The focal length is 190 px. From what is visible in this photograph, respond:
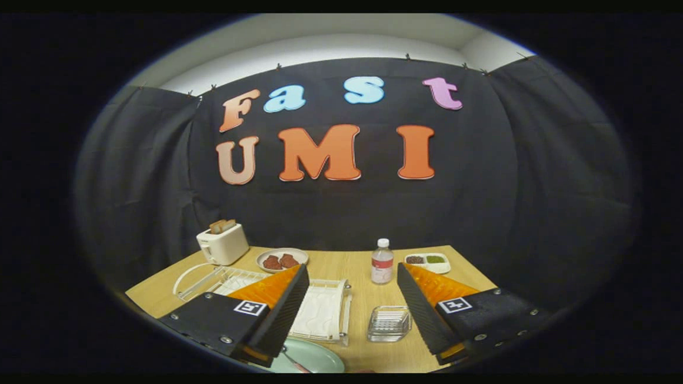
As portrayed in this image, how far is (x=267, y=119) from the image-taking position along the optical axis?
2.478ft

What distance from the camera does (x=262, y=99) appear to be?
744mm

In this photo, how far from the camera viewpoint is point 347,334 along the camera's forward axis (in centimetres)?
31.1

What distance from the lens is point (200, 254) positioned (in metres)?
0.671

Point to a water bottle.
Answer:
[382, 261]

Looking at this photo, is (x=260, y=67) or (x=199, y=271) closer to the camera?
(x=199, y=271)

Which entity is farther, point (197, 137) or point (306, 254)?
point (197, 137)

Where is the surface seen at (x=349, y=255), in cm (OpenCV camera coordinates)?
(3.1, 27.8, 69.9)

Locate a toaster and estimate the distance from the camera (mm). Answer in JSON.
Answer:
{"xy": [222, 243], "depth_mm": 565}

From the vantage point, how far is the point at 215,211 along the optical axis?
2.899ft

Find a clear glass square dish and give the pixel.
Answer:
(388, 323)

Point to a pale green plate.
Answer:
(312, 358)

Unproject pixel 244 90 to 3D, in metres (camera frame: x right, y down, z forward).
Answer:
(-0.485, -0.586, 0.749)

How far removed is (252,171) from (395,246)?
72.9 centimetres

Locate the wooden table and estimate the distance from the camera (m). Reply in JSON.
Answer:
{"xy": [347, 264], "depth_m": 0.633}

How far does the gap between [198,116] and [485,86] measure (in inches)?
58.64

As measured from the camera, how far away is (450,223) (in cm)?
70.9

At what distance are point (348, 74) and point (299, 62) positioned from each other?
0.274 m

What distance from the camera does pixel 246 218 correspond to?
0.845 m

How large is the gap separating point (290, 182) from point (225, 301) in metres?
0.742

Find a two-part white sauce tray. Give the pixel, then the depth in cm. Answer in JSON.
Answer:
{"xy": [427, 261], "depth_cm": 57.1}

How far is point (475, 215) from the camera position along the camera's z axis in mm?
682
